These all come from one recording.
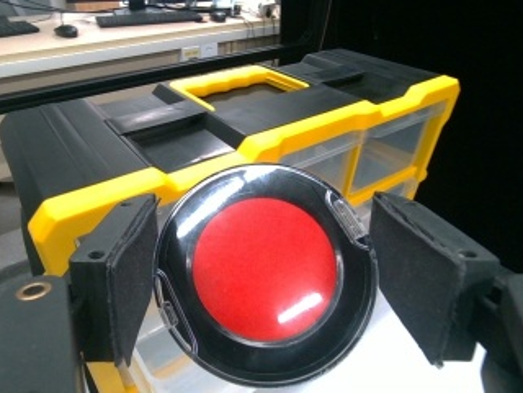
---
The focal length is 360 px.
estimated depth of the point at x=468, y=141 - 81 centimetres.
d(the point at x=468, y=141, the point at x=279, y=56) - 59 centimetres.
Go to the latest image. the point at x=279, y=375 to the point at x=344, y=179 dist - 28 centimetres.
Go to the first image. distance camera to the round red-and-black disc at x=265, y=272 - 8 centimetres.
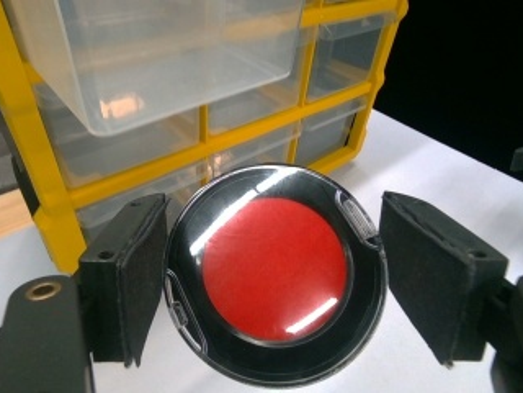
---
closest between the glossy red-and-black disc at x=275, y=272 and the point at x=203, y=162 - The glossy red-and-black disc at x=275, y=272.
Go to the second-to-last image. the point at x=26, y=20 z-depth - 135 centimetres.
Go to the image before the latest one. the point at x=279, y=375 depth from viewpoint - 8 centimetres.
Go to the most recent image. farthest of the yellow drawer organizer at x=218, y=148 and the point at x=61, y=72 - The yellow drawer organizer at x=218, y=148.
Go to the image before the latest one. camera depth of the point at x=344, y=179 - 34 centimetres.
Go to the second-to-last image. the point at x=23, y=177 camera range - 19 centimetres.
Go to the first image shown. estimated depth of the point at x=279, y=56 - 111 centimetres.
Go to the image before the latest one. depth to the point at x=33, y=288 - 6 centimetres.
